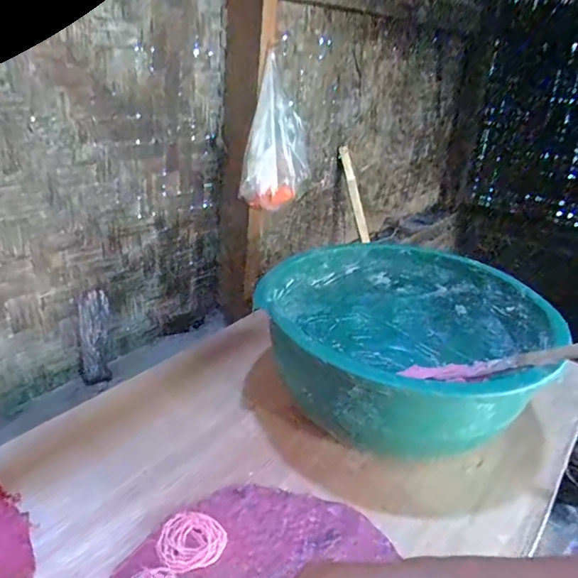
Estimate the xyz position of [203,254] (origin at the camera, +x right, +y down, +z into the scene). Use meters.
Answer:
(-0.206, -0.083, 1.153)

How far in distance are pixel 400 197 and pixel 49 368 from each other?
4.543 feet

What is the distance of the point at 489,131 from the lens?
6.276 feet

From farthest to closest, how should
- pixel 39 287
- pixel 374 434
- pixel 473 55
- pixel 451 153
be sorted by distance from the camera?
pixel 451 153, pixel 473 55, pixel 39 287, pixel 374 434

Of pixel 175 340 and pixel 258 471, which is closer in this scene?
pixel 258 471

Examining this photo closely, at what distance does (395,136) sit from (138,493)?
139.0 cm

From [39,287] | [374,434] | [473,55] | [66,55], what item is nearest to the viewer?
[374,434]

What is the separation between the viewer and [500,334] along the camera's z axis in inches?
33.20

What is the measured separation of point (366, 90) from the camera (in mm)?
1457

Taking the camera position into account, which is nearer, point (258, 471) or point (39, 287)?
point (258, 471)

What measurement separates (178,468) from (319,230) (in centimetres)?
95.2

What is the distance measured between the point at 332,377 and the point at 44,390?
2.039 ft

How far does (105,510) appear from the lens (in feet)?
2.09

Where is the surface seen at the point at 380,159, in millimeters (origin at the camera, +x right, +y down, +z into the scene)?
(314, -442, 1636)

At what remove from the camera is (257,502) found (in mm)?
641

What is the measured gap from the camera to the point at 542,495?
0.67m

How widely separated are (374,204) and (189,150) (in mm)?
898

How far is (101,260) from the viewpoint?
0.96m

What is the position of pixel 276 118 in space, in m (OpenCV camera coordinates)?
(-0.026, -0.358, 1.006)

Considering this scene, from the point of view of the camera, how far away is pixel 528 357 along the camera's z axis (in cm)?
62.1

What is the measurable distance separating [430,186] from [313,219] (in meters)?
0.83

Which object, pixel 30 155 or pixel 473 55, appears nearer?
pixel 30 155

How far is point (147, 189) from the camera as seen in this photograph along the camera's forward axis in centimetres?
98.5
